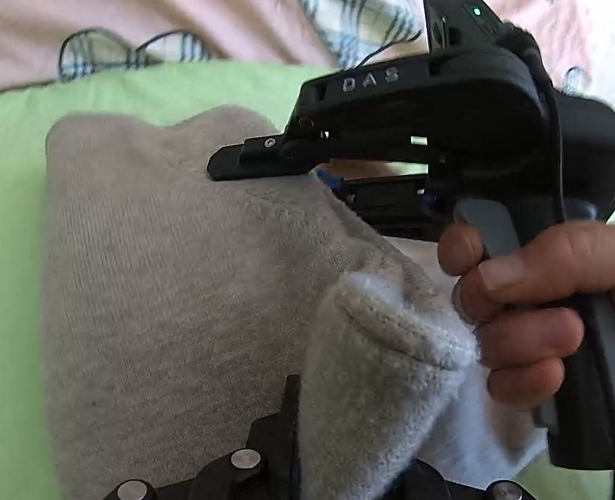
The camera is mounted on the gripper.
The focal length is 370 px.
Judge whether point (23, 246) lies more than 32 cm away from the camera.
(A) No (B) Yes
(A)
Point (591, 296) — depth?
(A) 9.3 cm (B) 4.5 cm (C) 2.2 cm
(A)
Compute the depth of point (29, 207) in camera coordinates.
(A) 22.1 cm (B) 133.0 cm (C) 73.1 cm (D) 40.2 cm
(A)
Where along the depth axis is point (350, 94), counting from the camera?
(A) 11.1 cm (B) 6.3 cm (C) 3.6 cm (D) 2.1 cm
(A)
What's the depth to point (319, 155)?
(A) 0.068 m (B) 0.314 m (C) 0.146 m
(C)
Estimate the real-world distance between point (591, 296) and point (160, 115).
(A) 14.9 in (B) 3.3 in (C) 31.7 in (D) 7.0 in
(A)
